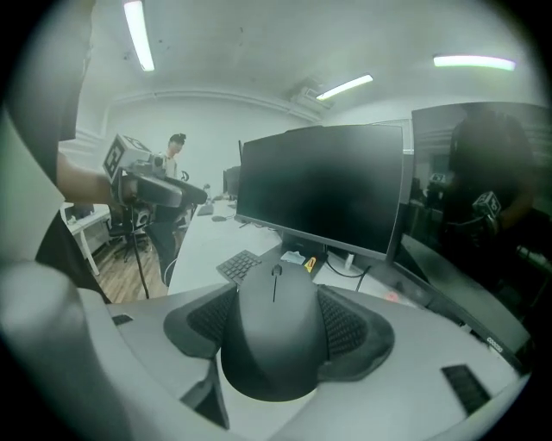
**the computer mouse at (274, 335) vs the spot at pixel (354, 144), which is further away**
The spot at pixel (354, 144), I'd say.

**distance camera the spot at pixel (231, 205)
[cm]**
147.7 centimeters.

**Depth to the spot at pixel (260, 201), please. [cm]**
The depth is 46.0 centimeters.

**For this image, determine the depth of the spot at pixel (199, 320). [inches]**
It's about 2.4 inches away.

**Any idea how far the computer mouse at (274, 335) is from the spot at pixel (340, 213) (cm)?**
30.4 centimeters

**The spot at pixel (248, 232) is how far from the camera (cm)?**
Depth: 71.8 centimeters.

